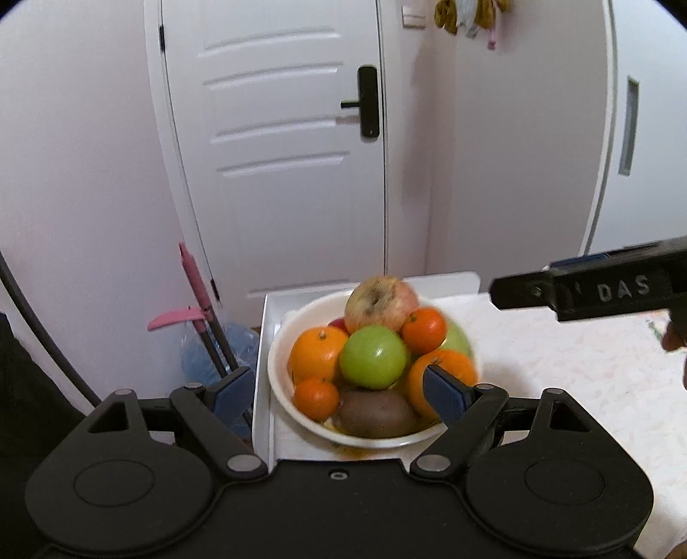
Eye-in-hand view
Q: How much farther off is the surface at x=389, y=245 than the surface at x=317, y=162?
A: 23.9cm
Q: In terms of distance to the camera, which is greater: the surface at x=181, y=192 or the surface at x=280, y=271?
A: the surface at x=280, y=271
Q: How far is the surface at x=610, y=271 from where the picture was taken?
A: 8.9cm
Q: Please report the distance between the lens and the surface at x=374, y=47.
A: 85.2cm
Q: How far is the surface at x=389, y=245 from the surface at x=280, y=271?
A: 47.3cm
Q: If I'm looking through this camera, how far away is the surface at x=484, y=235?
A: 85.9cm
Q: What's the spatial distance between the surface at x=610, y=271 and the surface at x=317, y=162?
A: 112.6cm
